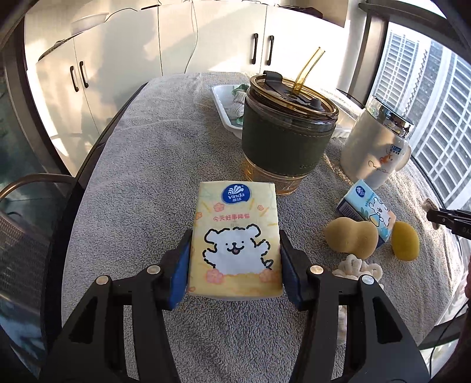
- If you reflected this image in a mirror held along its bottom edge, would the reflection show the tan gourd-shaped sponge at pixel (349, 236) to the left or right of the yellow tissue pack at pixel (234, 254)?
- Right
- If columns are counted from the image's left edge, is the yellow tissue pack at pixel (234, 254)'s column number minus the tan gourd-shaped sponge's negative or positive?
- Negative
- Is a small rightward camera yaw a good way to centre the blue tissue pack at pixel (360, 204)?
- Yes
- When painting this scene from back to front, would the yellow tissue pack at pixel (234, 254) be painted after the tan gourd-shaped sponge?
- Yes
